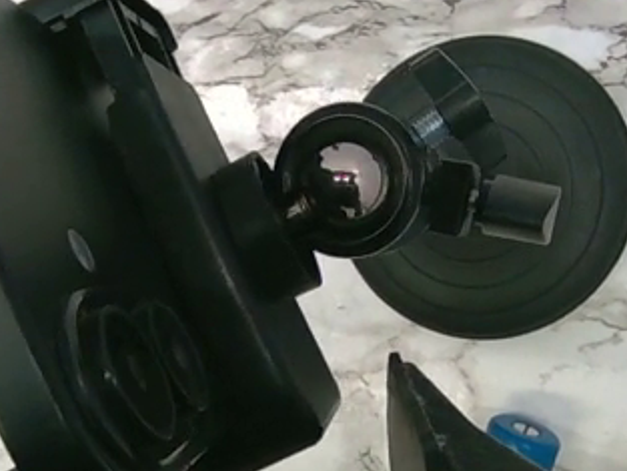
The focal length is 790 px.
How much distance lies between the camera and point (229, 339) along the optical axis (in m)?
0.118

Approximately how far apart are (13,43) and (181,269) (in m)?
0.040

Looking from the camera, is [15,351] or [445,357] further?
[445,357]

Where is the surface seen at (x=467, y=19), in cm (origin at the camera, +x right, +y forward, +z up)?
(5.8, 30.1, 8.1)

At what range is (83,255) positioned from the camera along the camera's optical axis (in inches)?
3.79

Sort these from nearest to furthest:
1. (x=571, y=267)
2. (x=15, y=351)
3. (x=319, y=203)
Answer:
(x=15, y=351), (x=319, y=203), (x=571, y=267)

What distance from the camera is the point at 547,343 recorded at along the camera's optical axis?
0.976ft

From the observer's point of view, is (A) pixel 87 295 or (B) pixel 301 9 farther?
(B) pixel 301 9

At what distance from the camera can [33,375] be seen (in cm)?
7.5

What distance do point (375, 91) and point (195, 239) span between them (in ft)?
0.639

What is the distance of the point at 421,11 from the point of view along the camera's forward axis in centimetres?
30.7

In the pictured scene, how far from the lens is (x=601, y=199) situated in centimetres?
27.5

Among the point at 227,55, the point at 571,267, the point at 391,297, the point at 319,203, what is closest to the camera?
the point at 319,203

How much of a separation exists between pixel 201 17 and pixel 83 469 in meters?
0.291

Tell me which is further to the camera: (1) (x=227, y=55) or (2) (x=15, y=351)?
(1) (x=227, y=55)

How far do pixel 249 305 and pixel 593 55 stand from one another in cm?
21.3

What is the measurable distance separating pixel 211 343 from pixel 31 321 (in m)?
0.043

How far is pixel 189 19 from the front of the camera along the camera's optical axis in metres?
0.344

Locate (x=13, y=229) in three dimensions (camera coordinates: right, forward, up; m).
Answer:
(-0.032, 0.084, 0.001)

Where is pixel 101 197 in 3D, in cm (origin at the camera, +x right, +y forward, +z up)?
(-3.0, 11.2, 0.5)

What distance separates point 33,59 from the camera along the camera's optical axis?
0.379 ft

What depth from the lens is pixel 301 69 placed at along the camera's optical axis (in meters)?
0.326

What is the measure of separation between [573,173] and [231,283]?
0.622 feet
